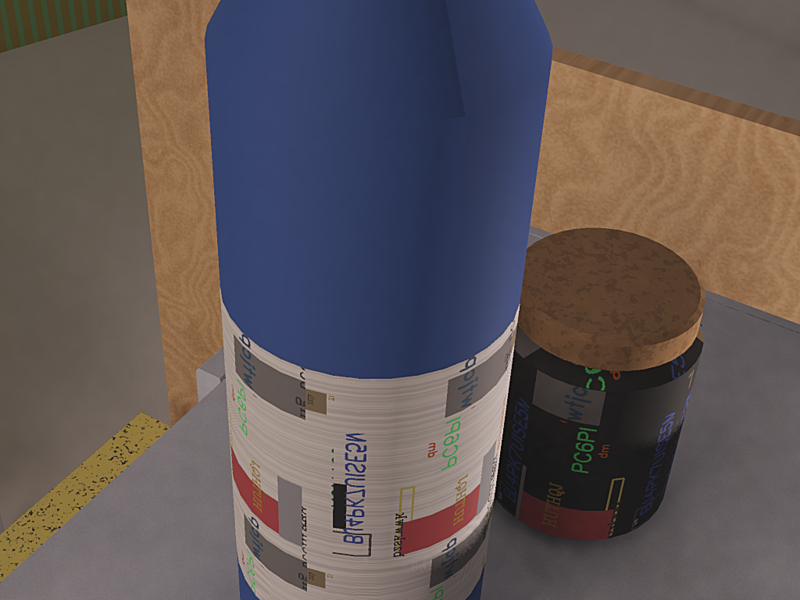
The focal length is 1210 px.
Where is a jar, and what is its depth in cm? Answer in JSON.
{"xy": [598, 382], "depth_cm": 42.6}
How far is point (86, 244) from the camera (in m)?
3.050
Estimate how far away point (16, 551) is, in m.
1.127
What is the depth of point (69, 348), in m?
2.743
